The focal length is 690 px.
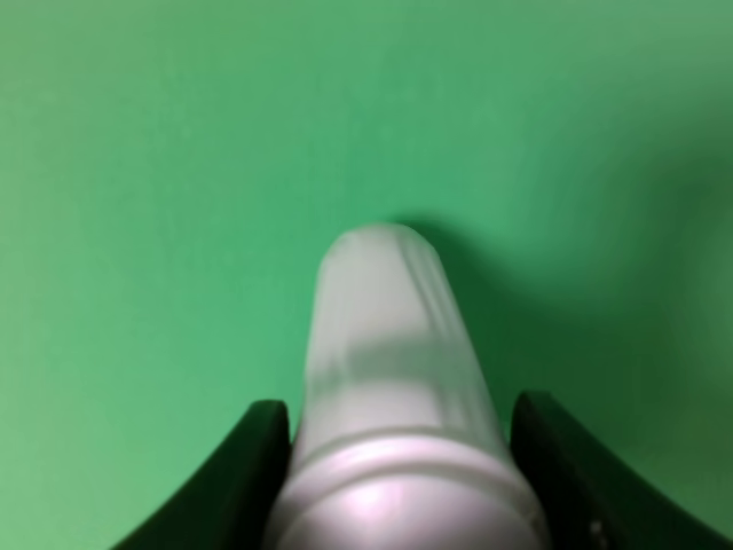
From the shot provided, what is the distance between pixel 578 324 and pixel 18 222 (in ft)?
0.631

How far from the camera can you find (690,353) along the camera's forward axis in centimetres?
24.7

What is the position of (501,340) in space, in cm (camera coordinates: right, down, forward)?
(4.8, 2.4, 24.5)

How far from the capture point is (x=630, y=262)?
9.35 inches

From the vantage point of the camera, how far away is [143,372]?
249 mm

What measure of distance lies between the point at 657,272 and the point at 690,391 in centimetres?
4.7

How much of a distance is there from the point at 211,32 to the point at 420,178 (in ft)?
0.260

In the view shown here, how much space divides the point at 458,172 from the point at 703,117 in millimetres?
79

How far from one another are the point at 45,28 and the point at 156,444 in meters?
0.145

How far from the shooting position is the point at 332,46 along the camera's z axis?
0.216 m

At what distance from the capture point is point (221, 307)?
241 millimetres

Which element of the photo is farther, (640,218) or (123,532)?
(123,532)

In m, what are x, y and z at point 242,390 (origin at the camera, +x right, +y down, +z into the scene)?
(-0.044, 0.043, 0.251)

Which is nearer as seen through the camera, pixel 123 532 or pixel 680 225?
pixel 680 225

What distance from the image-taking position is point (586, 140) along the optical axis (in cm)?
22.5

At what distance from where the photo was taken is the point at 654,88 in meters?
0.221

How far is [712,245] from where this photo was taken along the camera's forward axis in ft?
0.774

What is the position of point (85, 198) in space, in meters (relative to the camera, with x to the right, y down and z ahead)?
(-0.092, -0.024, 0.230)

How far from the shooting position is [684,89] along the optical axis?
22.1 centimetres

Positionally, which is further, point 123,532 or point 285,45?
point 123,532

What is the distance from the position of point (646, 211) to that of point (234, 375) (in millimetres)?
152
